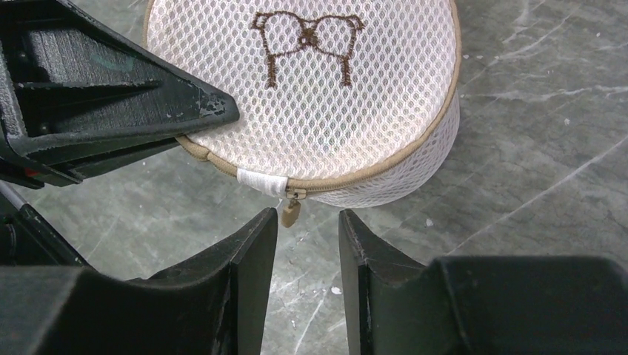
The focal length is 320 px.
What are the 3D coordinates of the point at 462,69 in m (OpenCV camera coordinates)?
(0.121, -0.090, 0.271)

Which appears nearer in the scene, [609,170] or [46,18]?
[46,18]

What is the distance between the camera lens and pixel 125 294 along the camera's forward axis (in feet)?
0.13

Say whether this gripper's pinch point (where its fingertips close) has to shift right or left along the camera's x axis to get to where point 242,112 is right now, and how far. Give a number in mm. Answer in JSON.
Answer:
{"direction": "left", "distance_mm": 32}

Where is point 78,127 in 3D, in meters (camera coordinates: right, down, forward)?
(-0.098, -0.020, 0.128)

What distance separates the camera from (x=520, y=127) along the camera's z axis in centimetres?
25.4

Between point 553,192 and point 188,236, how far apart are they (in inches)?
12.35

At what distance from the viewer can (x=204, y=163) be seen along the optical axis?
0.32 metres

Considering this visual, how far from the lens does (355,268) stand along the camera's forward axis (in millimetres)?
79

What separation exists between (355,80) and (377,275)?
11.8 centimetres

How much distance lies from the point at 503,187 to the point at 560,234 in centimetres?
5.1

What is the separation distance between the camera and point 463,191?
256 mm

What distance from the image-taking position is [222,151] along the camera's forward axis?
0.490 ft

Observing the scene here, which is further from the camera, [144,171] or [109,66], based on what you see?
[144,171]

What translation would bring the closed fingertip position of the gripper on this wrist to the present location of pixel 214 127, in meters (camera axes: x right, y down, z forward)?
(-0.044, -0.041, 0.001)

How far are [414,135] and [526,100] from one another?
154mm

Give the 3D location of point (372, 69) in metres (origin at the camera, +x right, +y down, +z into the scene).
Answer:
(0.027, -0.055, 0.165)

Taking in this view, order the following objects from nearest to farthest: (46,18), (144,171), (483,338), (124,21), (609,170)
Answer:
(483,338), (46,18), (609,170), (144,171), (124,21)

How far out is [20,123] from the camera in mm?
110

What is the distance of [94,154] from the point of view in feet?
0.44

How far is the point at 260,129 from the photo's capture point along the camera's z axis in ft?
0.51

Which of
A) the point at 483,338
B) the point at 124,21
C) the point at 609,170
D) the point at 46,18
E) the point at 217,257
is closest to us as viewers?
the point at 483,338

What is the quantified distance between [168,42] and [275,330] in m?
0.23

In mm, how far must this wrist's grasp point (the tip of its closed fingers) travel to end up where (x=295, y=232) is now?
138

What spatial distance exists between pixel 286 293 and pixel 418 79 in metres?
0.20

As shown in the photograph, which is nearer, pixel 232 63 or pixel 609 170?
pixel 232 63

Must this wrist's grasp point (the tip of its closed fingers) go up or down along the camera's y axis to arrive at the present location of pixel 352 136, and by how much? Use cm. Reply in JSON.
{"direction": "up", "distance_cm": 3.9}
